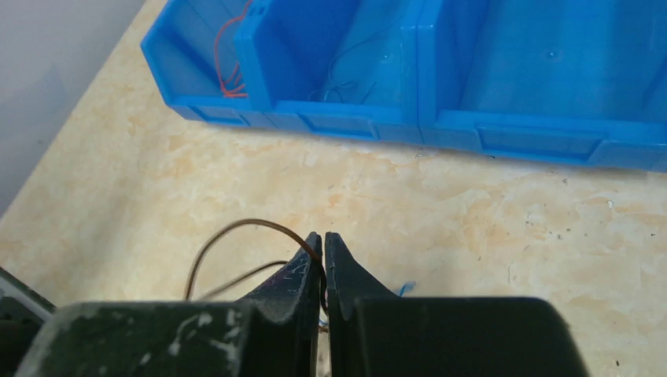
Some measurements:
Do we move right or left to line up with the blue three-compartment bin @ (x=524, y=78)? right
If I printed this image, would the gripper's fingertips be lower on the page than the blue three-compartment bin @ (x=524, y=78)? yes
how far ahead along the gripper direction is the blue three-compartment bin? approximately 0.179 metres
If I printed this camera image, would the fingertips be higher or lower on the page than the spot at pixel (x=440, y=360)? higher
